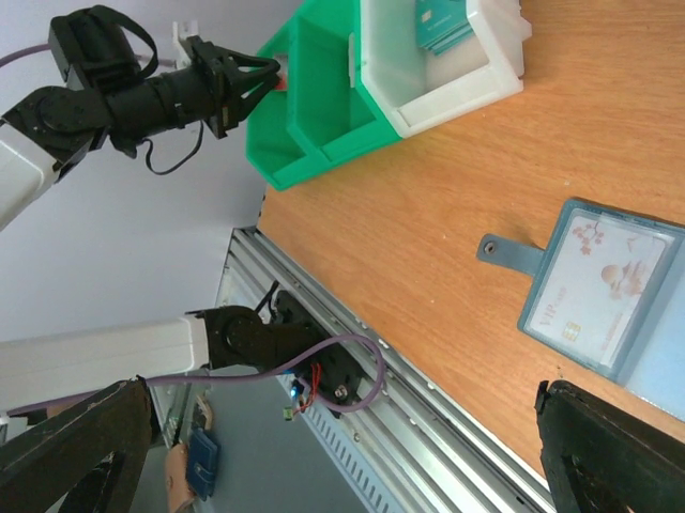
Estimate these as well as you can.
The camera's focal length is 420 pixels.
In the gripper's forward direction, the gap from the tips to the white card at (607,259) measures 17.0 centimeters.
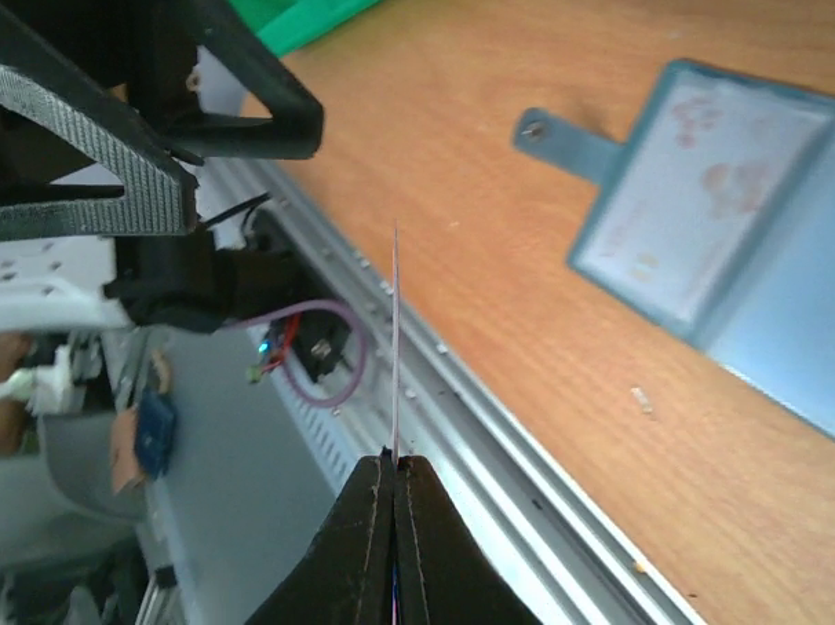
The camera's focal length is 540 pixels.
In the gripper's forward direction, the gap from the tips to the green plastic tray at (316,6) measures 38.7 centimeters.
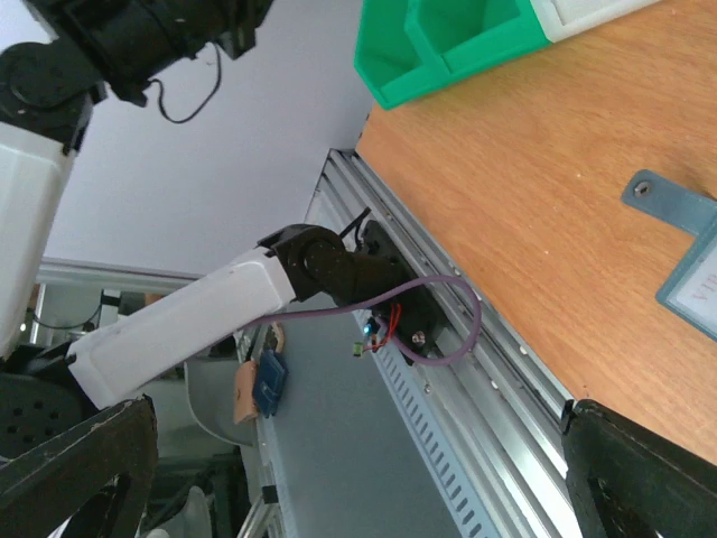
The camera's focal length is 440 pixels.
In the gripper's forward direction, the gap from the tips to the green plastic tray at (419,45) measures 39.5 centimeters.
